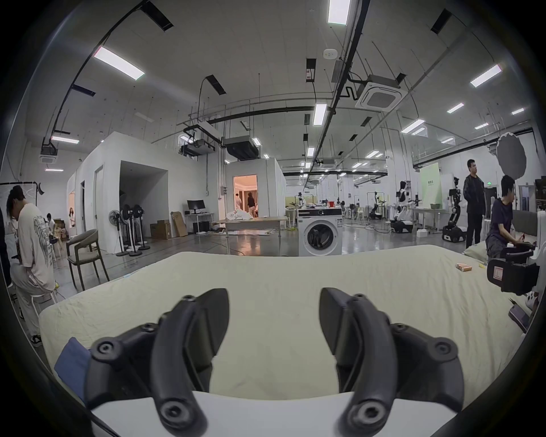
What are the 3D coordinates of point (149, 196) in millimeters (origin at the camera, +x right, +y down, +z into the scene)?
(-4740, -849, 4925)

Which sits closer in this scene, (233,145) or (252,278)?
(252,278)

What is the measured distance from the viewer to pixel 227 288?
60.3 centimetres

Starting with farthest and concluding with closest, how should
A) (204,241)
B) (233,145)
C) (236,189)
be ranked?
1. (236,189)
2. (233,145)
3. (204,241)

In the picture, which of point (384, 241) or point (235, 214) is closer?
point (235, 214)

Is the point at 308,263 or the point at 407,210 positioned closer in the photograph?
the point at 308,263

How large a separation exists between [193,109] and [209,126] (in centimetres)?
254.8

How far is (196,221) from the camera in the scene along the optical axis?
595.3cm

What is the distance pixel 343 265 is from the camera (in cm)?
78.4

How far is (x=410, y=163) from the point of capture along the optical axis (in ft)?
16.545

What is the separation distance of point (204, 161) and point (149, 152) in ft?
9.491

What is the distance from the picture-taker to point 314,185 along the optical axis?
795.0cm

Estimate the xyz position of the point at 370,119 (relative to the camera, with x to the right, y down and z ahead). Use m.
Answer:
(4.845, -4.955, 6.046)

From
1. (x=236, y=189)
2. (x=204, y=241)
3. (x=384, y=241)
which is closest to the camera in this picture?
(x=384, y=241)

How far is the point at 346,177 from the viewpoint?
748.8cm

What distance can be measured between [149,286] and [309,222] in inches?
71.75

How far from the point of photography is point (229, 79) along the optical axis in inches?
155.73

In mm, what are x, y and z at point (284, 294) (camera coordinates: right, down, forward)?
(42, 279, 550)

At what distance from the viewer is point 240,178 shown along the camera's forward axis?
741.9 centimetres

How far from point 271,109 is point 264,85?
1.560 m

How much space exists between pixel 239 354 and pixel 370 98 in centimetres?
435.6

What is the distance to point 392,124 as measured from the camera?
5.097 m

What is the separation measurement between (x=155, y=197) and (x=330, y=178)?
788.0cm
